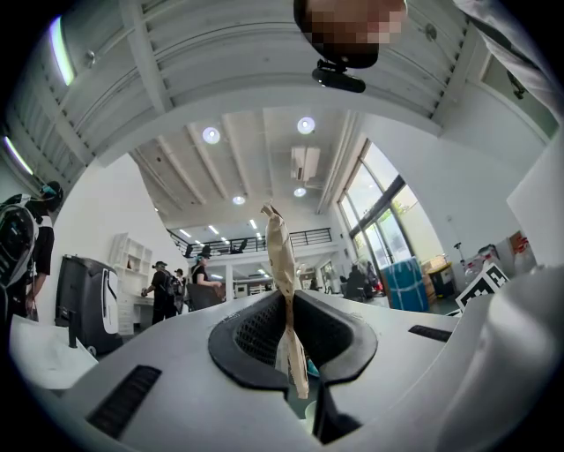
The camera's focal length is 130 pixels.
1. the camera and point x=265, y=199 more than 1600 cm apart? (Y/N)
N.
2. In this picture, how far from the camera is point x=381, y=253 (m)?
3.484
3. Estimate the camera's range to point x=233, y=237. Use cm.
636.6
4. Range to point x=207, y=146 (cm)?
409.7
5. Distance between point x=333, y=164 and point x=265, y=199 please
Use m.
3.619
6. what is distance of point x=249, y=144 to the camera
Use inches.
170.3
